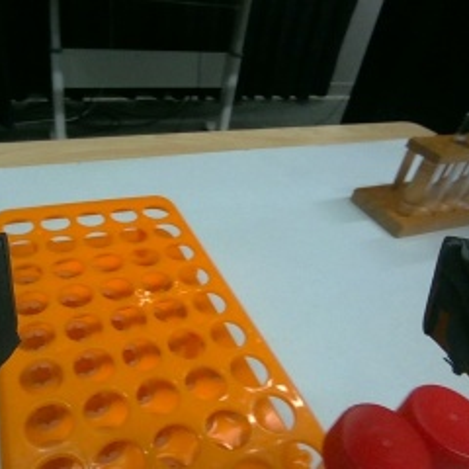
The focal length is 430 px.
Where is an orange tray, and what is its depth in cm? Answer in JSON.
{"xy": [143, 383], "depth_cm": 18.5}
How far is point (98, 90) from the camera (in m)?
2.188
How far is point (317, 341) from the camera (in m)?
0.282
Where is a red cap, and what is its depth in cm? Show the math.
Location: (374, 442)
Edge pixels: (327, 436), (419, 436)
Span in pixels = 419 - 327 = 92 px
True span ≈ 2.0 cm
Depth = focal length × true span / span in pixels = 430 × 2.0 / 92 = 9.3 cm
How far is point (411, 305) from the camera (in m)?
0.320
